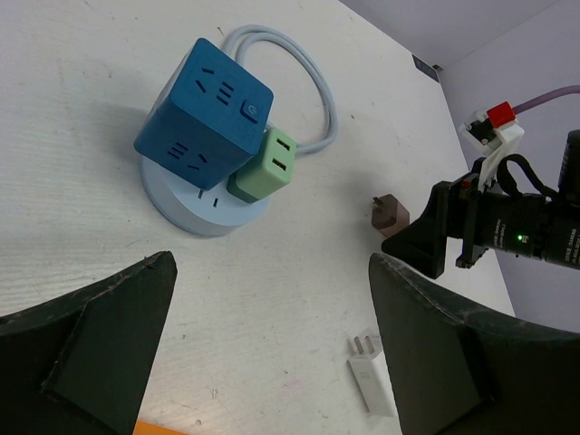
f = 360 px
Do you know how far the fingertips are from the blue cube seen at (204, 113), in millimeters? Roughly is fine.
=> 97
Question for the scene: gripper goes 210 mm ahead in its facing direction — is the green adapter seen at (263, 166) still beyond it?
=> No.
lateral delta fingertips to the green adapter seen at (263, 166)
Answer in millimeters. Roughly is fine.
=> 9 left
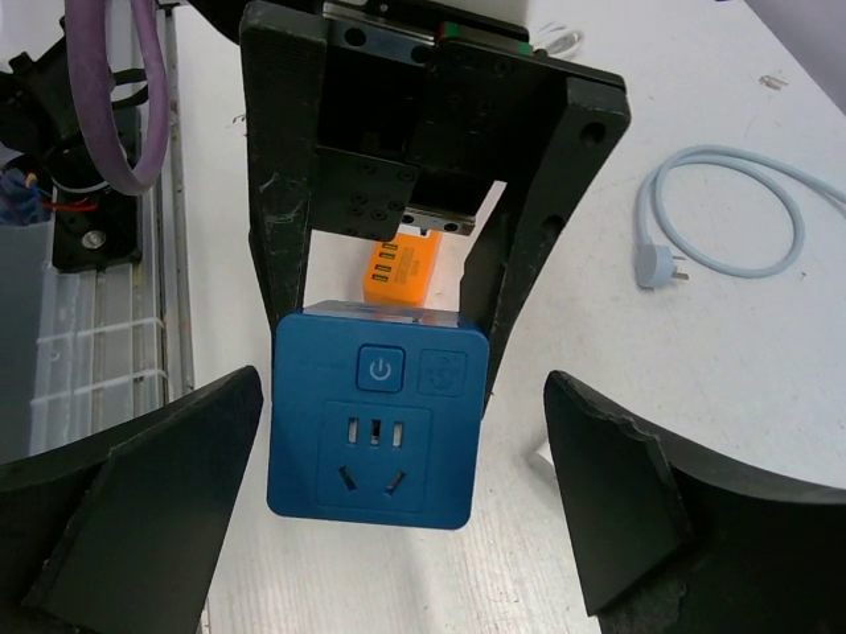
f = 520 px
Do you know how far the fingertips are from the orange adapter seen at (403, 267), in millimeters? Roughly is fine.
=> 271
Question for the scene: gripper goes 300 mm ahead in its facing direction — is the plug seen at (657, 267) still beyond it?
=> No.
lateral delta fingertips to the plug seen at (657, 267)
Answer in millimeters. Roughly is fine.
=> 197 right
